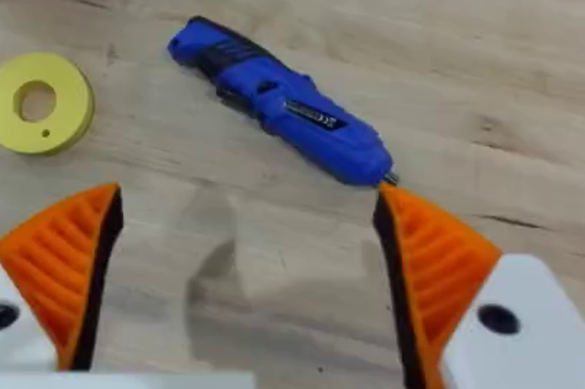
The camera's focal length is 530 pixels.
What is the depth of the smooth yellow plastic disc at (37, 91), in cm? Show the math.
True size ≈ 8.6 cm
Edge pixels: (37, 54), (37, 153)
Size in pixels = 153 - 54 = 99 px
Depth = focal length · true size / size in pixels = 530 · 8.6 / 99 = 46.0 cm
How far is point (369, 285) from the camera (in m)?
0.43
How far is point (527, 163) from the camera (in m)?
0.45
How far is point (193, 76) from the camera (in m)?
0.47
